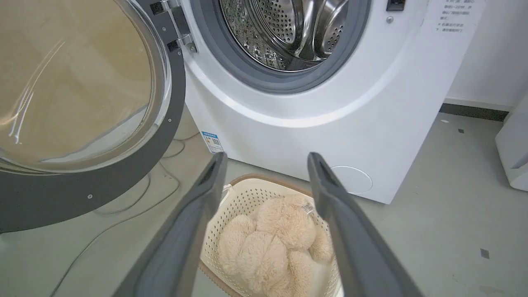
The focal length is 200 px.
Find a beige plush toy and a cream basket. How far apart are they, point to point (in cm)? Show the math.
Beige plush toy: pixel (266, 241), depth ≈ 41.6 cm
Cream basket: pixel (252, 189), depth ≈ 53.0 cm
Offset across the image ≈ 9.2 cm
Depth offset = 53.0 - 41.6 = 11.4 cm
Distance = √(offset across the image² + depth offset²) = √(9.2² + 11.4²) = 14.6 cm
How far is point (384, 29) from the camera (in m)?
0.29
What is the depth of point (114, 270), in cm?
54.2
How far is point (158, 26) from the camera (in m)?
0.40
